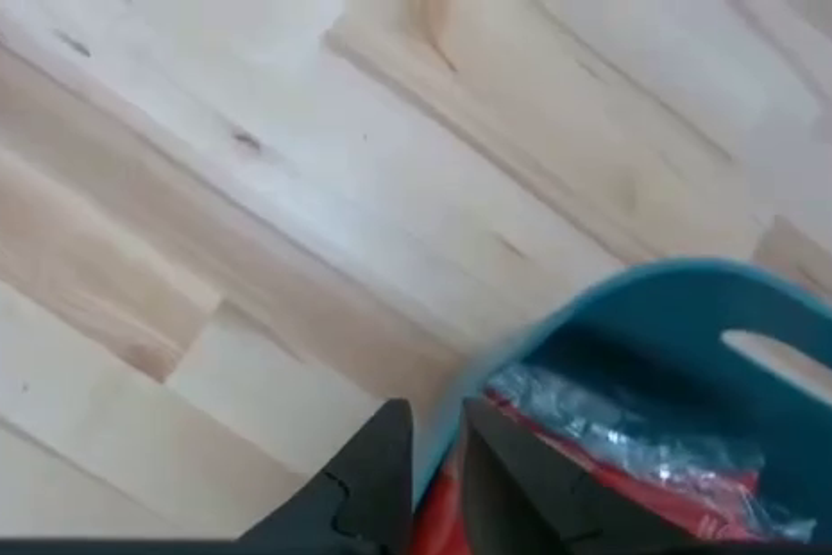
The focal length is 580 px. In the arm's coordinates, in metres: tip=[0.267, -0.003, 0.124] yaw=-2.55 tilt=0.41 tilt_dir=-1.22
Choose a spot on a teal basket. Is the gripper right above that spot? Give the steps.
Teal basket: at (816, 439)
Spot straight below the gripper: (369, 382)
Error right in the image: about 0.148 m
Error up in the image: about -0.016 m
Image right, in the arm's axes = (cos(yaw), sin(yaw)) = (cos(-2.55), sin(-2.55)) = (-0.830, -0.558)
Image up, in the arm's axes = (-sin(yaw), cos(yaw)) = (0.558, -0.830)
Move = error right * image right + error up * image up = 0.148 * (-0.830, -0.558) + (-0.016) * (0.558, -0.830) = (-0.132, -0.069) m
New position = tip + move = (0.267, -0.003) + (-0.132, -0.069) = (0.135, -0.072) m
Distance to move = sqrt((-0.132)^2 + (-0.069)^2) = 0.149 m
Lined up (within 0.02 m)? 0.149 >= 0.02, so no
